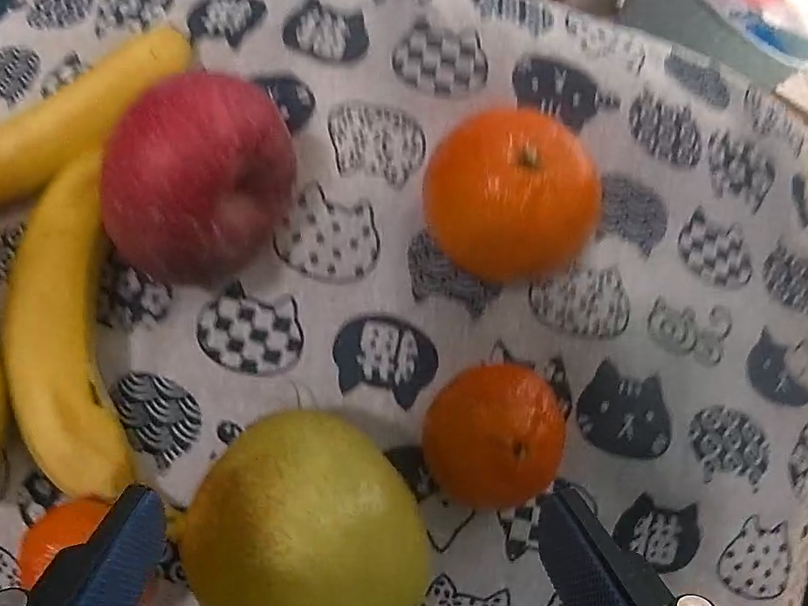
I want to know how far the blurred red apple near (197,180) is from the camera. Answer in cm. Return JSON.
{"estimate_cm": 14.7}
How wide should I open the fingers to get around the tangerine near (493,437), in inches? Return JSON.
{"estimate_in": 1.8}
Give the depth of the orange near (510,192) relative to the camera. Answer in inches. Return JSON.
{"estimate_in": 6.3}
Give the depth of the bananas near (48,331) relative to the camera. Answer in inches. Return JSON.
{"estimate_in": 6.5}
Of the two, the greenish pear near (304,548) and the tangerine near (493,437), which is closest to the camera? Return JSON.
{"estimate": "greenish pear"}
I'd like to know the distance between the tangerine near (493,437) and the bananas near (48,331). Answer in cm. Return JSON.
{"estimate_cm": 15.0}
